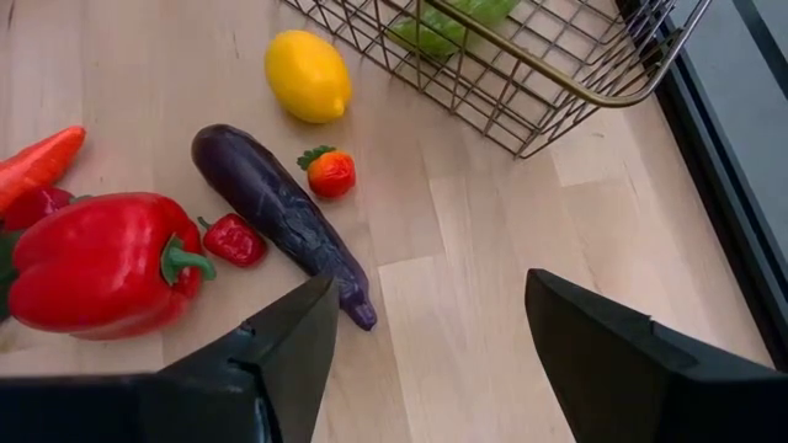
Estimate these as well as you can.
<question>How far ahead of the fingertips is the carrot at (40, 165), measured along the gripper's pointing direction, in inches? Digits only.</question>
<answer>6.2</answer>
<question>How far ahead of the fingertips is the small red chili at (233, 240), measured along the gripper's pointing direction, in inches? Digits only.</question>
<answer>5.3</answer>
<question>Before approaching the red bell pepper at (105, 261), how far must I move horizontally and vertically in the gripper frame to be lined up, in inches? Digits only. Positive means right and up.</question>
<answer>-6.0, -1.2</answer>
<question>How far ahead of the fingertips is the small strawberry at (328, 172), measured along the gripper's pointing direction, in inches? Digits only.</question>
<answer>6.2</answer>
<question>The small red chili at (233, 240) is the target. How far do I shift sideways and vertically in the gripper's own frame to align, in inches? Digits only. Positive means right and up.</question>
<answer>-4.4, -1.7</answer>
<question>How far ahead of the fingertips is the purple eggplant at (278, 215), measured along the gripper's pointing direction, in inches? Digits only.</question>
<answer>5.2</answer>
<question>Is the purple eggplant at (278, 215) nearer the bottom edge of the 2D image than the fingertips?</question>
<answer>no</answer>
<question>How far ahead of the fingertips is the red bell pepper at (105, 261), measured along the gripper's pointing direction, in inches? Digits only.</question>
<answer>3.2</answer>
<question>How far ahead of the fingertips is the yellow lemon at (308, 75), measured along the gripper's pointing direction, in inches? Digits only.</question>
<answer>7.2</answer>
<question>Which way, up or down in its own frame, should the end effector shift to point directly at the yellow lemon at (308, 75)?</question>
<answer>up</answer>
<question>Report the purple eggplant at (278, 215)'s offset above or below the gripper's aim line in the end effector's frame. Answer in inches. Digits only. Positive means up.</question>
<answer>-1.0</answer>
